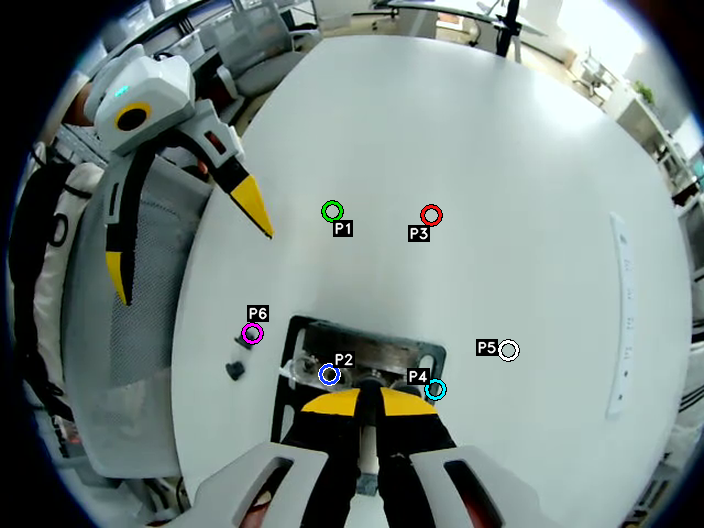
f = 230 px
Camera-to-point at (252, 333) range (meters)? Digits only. 0.205
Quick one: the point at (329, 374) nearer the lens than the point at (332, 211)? Yes
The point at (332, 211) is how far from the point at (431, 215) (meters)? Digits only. 0.097
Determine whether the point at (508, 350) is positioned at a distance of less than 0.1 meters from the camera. No
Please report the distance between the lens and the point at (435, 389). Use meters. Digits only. 0.178
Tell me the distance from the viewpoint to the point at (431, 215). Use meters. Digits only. 0.214
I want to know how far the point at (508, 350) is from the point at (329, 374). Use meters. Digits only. 0.163
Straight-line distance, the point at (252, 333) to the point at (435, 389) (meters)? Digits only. 0.176
